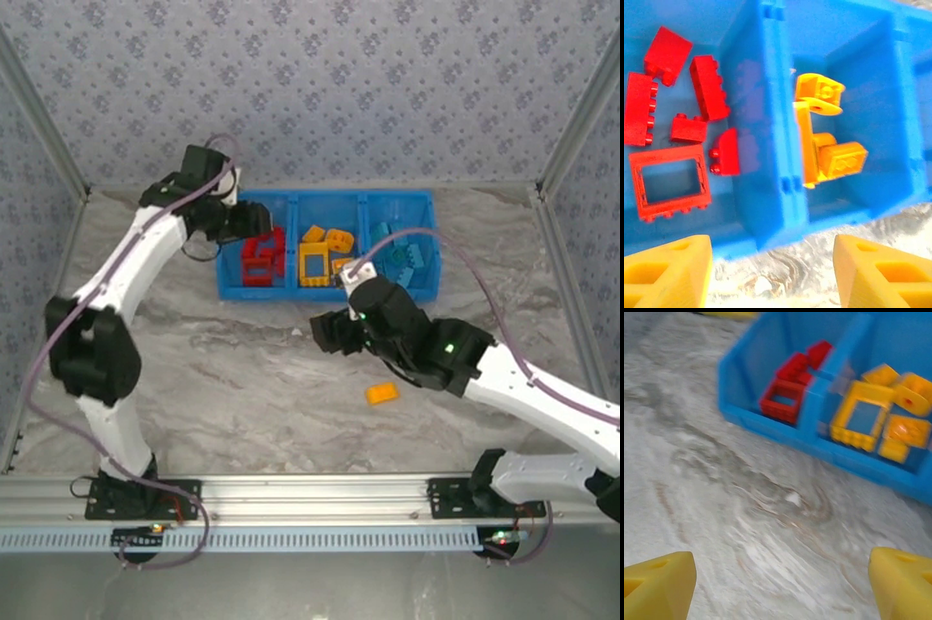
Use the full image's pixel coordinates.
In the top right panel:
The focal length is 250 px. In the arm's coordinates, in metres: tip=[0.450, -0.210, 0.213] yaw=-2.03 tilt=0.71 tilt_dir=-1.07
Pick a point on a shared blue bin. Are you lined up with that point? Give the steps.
Shared blue bin: at (759, 180)
Spot straight below the gripper: (696, 209)
Error right in the image ≈ 0.044 m
Error up in the image ≈ 0.028 m
Image right, in the arm's axes = (cos(yaw), sin(yaw)) = (cos(-2.03), sin(-2.03)) = (-0.443, -0.896)
Image up, in the arm's axes = (-sin(yaw), cos(yaw)) = (0.896, -0.443)
Move = error right · image right + error up · image up = 0.044 · (-0.443, -0.896) + 0.028 · (0.896, -0.443) = (0.006, -0.052) m
Goal = tip + move = (0.450, -0.210) + (0.006, -0.052) = (0.456, -0.262) m
Length of the move = √(0.006² + (-0.052)²) = 0.052 m
Lined up (within 0.02 m)? 0.052 ≥ 0.02, so no
